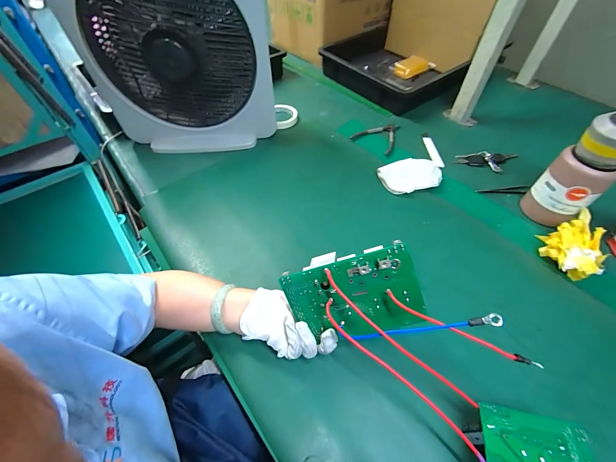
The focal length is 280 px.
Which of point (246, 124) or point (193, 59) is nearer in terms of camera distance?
point (193, 59)

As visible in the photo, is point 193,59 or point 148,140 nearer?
point 193,59

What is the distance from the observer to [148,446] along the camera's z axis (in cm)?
28.4

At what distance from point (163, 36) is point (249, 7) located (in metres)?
0.163

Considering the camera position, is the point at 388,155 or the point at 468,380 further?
the point at 388,155

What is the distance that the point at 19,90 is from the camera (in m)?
0.649

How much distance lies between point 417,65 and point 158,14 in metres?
0.803

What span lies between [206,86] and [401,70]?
0.644m

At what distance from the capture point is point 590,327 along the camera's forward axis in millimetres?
421

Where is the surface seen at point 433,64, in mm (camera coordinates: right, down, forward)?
(421, -558, 933)

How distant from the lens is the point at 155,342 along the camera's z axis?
2.480 feet

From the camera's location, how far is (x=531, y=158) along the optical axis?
664mm

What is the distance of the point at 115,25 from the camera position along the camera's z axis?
50.0 cm

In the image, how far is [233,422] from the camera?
453mm

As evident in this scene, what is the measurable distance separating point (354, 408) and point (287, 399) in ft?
0.286

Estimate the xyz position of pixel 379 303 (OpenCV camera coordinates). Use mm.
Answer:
(88, 89, 342)

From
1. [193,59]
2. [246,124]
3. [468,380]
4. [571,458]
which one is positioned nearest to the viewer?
[571,458]

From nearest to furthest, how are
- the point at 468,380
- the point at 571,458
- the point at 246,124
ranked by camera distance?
the point at 571,458
the point at 468,380
the point at 246,124

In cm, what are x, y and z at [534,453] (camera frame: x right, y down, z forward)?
(24.0, 23.7, 29.6)

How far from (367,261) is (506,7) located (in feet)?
2.175

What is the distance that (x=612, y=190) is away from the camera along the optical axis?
26.92 inches

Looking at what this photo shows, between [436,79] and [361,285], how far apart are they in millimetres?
703

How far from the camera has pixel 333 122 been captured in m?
0.757
